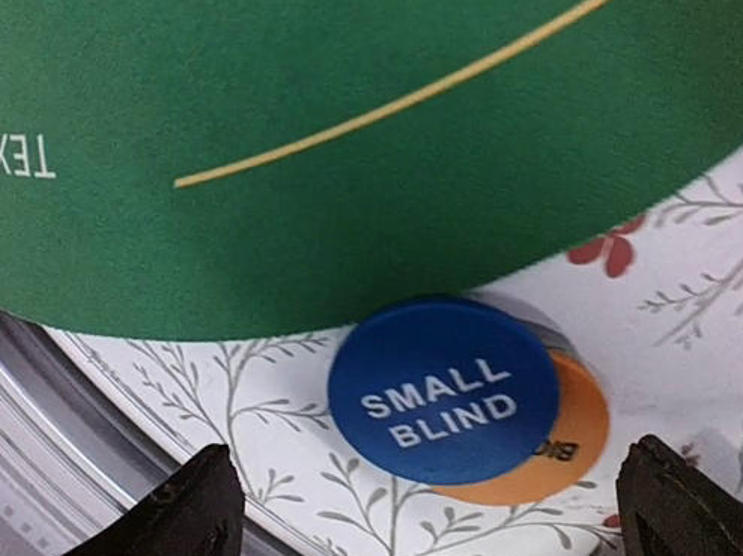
Operator: Forward gap along the tool axis between gripper tips and the orange BIG BLIND button at column 566, row 456?
Robot: 0.9 cm from the fingertips.
Operator: Forward gap along the tool axis between gripper tips and the round blue button at column 442, row 386?
Robot: 1.1 cm from the fingertips.
Operator: Up or down, going by the wrist camera, to point the end effector at the round blue button at column 442, row 386?
Robot: Looks like up.
Operator: Is the orange BIG BLIND button at column 566, row 456 right of the gripper or left of it?
Robot: right
